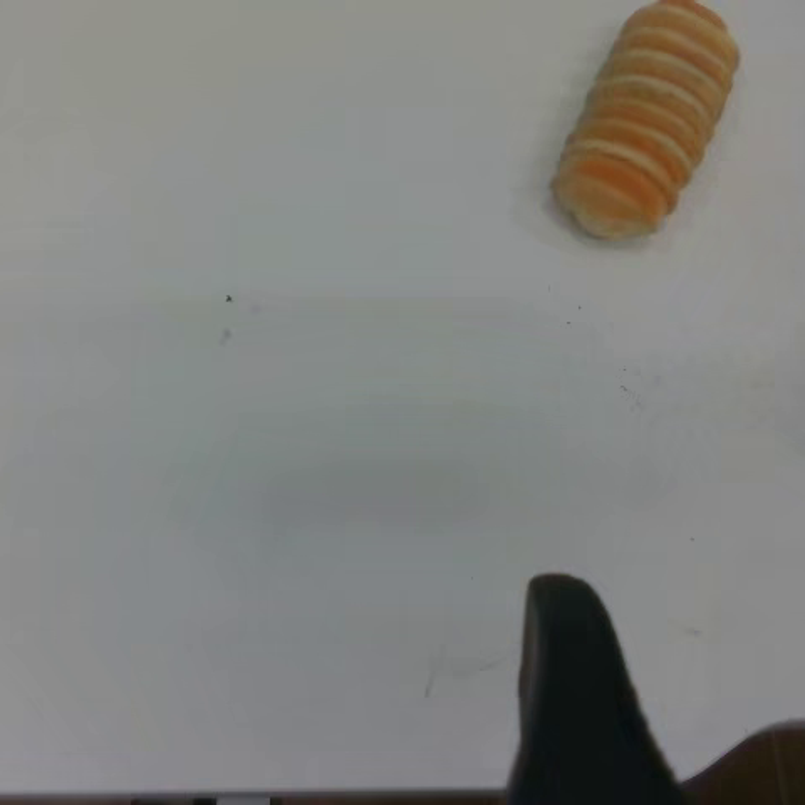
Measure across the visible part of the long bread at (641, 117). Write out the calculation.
Real size ≈ 6.5 cm
Edges: (587, 93), (706, 146)
Size in pixels = √((706 − 587)² + (146 − 93)²) = 130 px
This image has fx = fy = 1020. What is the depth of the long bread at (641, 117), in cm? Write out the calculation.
Distance = focal length × real size ÷ size in pixels = 1020 × 6.5 ÷ 130 = 51.0 cm
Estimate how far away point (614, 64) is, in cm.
52.1
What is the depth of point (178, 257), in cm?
52.4
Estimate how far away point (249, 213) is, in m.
0.534
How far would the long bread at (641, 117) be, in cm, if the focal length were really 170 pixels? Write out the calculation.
Distance = focal length × real size ÷ size in pixels = 170 × 6.5 ÷ 130 = 8.5 cm
